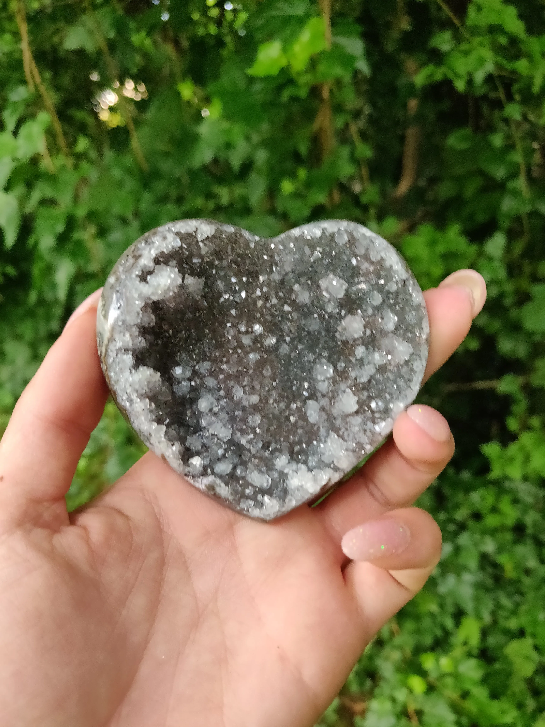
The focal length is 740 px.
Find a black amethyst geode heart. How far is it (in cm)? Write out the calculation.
Position in the image: (263, 353)
Endpoints: (100, 347), (426, 359)
Span in the image = √((426 - 100)² + (359 - 347)²) = 326 px
Real span ≈ 8.3 cm
Distance = focal length · real span / span in the image = 740 · 8.3 / 326 = 18.8 cm
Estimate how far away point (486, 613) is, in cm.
25.2
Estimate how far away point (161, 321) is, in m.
0.180
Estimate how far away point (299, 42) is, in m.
0.187
